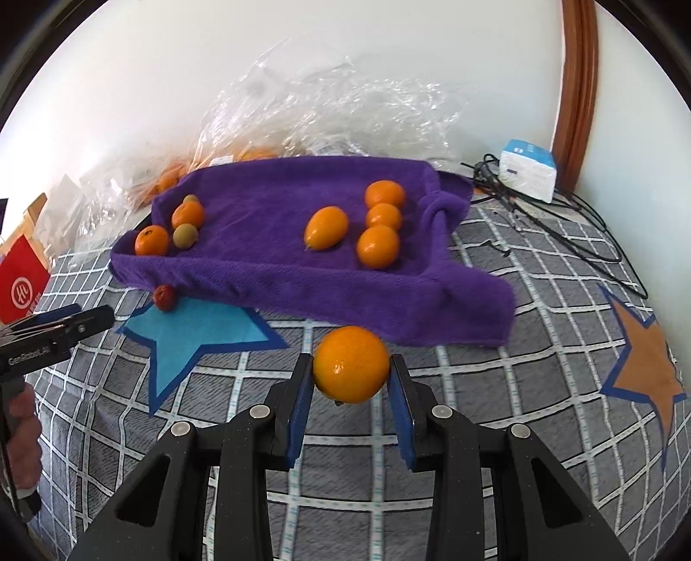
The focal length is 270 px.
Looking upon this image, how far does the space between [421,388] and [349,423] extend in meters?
0.06

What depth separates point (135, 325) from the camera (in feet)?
0.59

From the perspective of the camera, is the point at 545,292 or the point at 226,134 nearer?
the point at 545,292

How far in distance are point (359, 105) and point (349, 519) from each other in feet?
1.48

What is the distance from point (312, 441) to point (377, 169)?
28.3 centimetres

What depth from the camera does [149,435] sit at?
0.382ft

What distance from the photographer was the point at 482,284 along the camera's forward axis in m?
0.15

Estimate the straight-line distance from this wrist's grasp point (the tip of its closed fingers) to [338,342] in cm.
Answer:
2.8

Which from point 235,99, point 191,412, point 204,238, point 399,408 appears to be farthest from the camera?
point 235,99

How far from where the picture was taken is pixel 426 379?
0.15m

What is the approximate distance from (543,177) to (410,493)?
392 millimetres

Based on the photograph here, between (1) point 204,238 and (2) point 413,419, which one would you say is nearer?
(2) point 413,419

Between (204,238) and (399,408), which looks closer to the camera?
(399,408)

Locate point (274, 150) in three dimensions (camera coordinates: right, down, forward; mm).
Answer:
(-119, -223, 360)

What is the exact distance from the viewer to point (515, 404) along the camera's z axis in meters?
0.13

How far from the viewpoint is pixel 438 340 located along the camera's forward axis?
16.0cm

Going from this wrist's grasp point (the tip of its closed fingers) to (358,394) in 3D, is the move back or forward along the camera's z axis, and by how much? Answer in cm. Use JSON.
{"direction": "back", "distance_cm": 2.8}

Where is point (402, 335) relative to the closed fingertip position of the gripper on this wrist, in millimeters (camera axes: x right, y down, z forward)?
(31, -10, 33)

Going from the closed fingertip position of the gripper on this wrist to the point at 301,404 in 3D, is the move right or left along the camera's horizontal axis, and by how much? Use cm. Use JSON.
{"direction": "left", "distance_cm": 1.8}

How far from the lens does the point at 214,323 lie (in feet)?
0.60

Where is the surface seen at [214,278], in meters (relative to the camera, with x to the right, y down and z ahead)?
(-0.097, -0.011, 0.173)

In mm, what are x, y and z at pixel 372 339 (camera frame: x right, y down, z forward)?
(9, 19, 110)

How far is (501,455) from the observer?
6.1 cm

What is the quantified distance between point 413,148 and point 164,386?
1.367 ft

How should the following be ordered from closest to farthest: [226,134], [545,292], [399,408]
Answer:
[399,408]
[545,292]
[226,134]

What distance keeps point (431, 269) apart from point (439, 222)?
0.195ft

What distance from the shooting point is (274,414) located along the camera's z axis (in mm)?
76
